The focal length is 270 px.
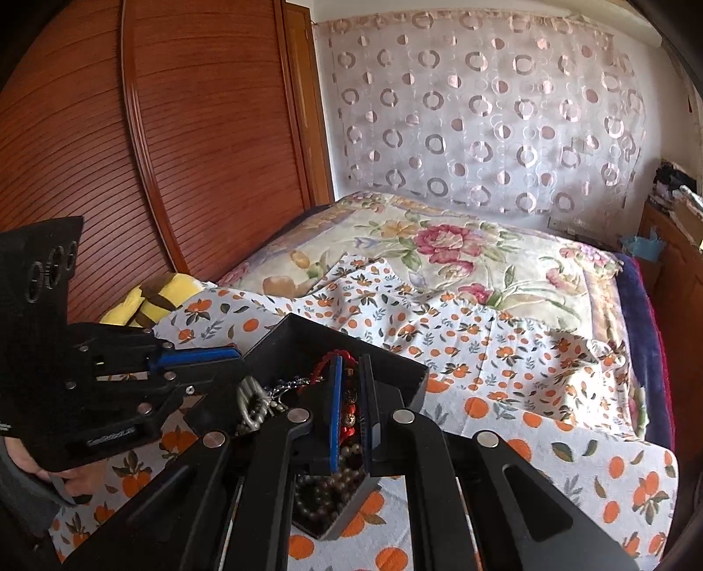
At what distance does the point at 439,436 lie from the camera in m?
0.068

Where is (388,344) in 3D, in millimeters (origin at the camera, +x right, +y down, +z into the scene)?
(90, 113, 623)

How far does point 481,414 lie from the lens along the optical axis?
18.5 centimetres

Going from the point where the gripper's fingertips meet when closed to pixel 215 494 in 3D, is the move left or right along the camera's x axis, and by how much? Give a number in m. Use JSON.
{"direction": "left", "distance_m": 0.036}

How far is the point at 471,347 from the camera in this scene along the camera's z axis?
0.557 m

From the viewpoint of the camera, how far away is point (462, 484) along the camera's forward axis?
6.2 centimetres

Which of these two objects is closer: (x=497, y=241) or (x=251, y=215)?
(x=497, y=241)

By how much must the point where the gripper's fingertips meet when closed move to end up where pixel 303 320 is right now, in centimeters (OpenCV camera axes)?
(-3.9, -1.7, 9.0)

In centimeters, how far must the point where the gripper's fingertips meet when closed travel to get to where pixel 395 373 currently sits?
6.1

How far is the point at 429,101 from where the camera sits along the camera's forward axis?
1417 mm

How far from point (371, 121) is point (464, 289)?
162.8 centimetres

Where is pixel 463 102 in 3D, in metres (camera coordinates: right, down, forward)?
(0.733, -1.250, 1.305)

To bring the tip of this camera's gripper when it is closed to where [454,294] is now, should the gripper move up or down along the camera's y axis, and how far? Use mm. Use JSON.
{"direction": "up", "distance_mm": 43}

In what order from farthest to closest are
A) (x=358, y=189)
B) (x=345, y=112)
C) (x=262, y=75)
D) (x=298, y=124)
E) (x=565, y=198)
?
(x=358, y=189), (x=345, y=112), (x=565, y=198), (x=298, y=124), (x=262, y=75)

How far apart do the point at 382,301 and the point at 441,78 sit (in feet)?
5.381

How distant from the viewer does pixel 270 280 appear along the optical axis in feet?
2.504

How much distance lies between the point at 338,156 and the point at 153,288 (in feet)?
6.385

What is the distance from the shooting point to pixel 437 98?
4.508ft

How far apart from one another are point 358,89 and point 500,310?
1.866 metres

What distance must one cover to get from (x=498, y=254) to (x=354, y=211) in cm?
64.5

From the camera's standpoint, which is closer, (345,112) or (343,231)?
(343,231)

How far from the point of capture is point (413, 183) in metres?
1.872

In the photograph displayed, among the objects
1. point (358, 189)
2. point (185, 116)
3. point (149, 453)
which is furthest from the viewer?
point (358, 189)

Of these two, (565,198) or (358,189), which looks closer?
(565,198)

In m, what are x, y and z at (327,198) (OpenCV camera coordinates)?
(-0.194, -0.822, 2.164)

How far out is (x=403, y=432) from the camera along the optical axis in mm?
73

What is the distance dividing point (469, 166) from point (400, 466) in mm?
1940
